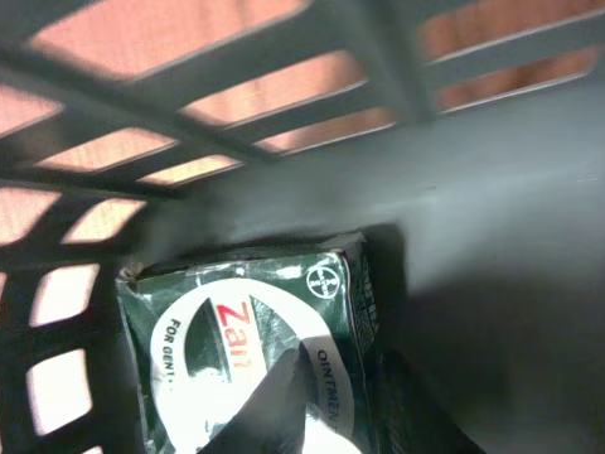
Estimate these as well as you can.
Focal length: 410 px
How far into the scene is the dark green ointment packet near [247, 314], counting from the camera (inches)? 3.7 inches.
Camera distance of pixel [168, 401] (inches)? 4.2 inches.
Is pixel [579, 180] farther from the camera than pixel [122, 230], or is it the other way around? Pixel [122, 230].
